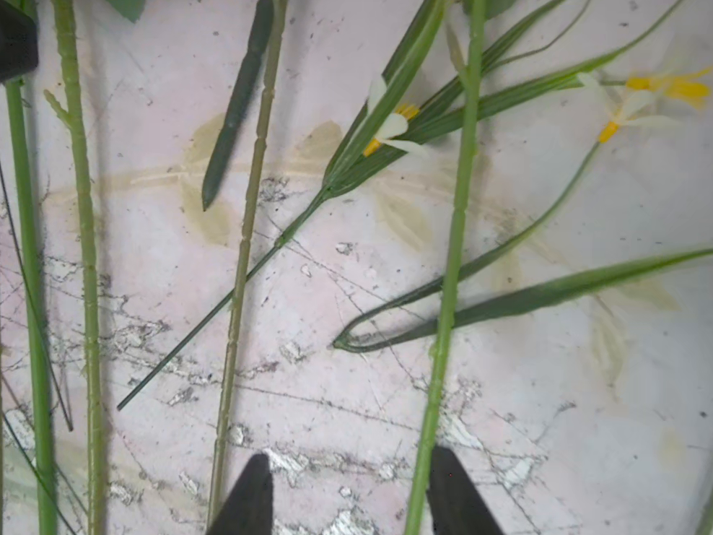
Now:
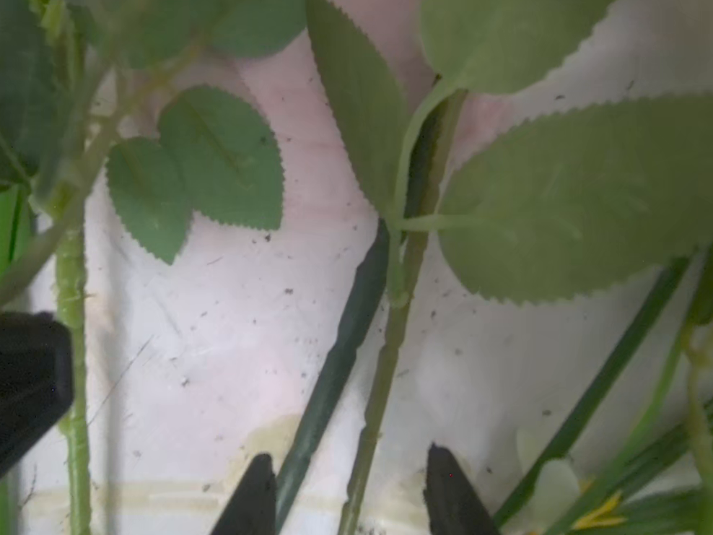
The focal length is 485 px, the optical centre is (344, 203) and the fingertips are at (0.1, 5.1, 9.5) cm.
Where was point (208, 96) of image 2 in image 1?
out of view
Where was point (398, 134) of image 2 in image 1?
out of view
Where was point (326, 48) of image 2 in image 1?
out of view
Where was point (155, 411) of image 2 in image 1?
[130, 125]
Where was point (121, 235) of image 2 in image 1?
[98, 8]
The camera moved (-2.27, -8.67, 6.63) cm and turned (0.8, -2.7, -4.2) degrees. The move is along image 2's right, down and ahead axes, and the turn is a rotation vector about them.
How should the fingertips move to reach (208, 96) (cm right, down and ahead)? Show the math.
In image 1: out of view, so can't triangulate
Depth ≈ 13.0 cm
Right of the camera ≈ -3.7 cm
Down from the camera ≈ -2.7 cm
From the fingertips = (right, down, depth) - fingertips = (-3.7, -2.7, 13.0) - (0.1, 5.1, 9.5) = (-3.8, -7.8, 3.5) cm
If I closed now, would that point be between the fingertips? no
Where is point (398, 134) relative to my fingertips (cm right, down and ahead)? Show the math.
In image 1: out of view, so can't triangulate
Depth ≈ 10.4 cm
Right of the camera = (x - centre x) · depth / focal length = (398 - 344) · 10.4 / 485 = 1.2 cm
Down from the camera = (y - centre y) · depth / focal length = (134 - 203) · 10.4 / 485 = -1.5 cm
From the fingertips = (right, down, depth) - fingertips = (1.2, -1.5, 10.4) - (0.1, 5.1, 9.5) = (1.1, -6.6, 0.9) cm
If I closed now, would that point be between the fingertips? no
